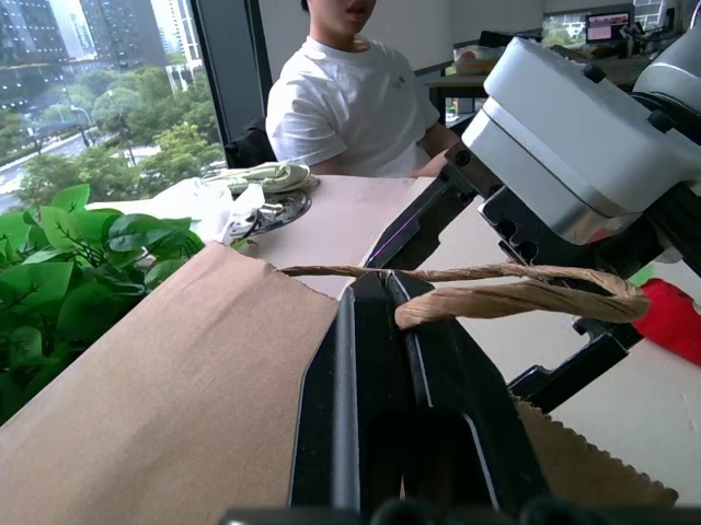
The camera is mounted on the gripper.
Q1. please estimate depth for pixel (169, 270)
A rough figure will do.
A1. Pixel (169, 270) has a depth from the camera of 40 cm.

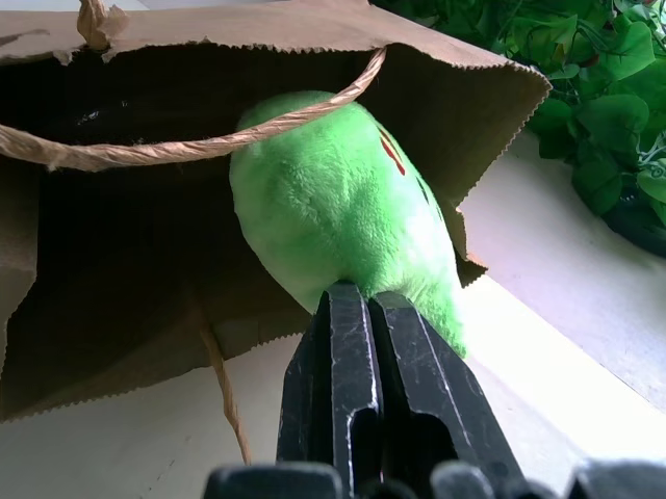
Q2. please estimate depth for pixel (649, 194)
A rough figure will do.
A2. Pixel (649, 194) has a depth from the camera of 29 cm.

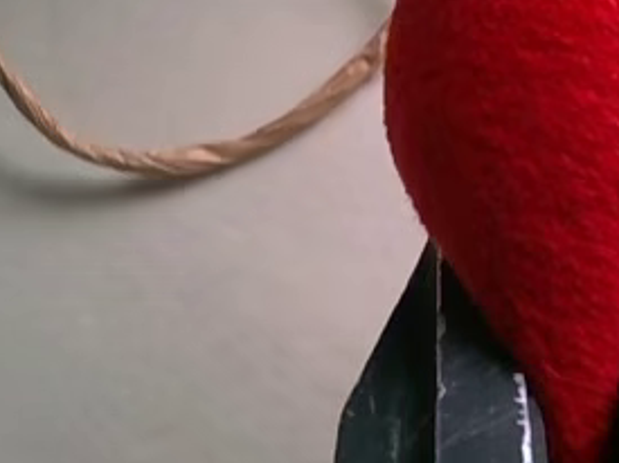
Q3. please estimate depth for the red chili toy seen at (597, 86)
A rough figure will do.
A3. The red chili toy seen at (597, 86) has a depth from the camera of 6 cm.

